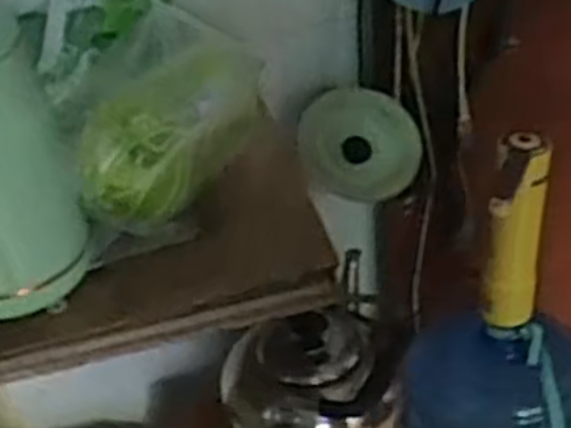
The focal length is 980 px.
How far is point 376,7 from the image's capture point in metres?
1.15

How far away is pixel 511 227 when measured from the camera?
118.9 cm

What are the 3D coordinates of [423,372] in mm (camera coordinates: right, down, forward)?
(182, 208, 1268)

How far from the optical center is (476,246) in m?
1.34

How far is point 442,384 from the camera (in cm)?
127.2

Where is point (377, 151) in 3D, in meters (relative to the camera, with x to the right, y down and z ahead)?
(0.115, -0.076, 1.211)

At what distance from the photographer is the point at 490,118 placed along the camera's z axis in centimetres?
124.9

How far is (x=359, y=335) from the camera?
3.792 ft

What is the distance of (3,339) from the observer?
86.3cm

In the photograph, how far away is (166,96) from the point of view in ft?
3.35

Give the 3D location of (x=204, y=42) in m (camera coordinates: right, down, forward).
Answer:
(-0.082, -0.177, 1.034)

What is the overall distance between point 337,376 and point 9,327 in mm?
387

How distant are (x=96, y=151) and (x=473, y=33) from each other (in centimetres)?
51.2

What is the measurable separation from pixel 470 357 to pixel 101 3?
643 millimetres

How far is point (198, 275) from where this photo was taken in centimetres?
97.6
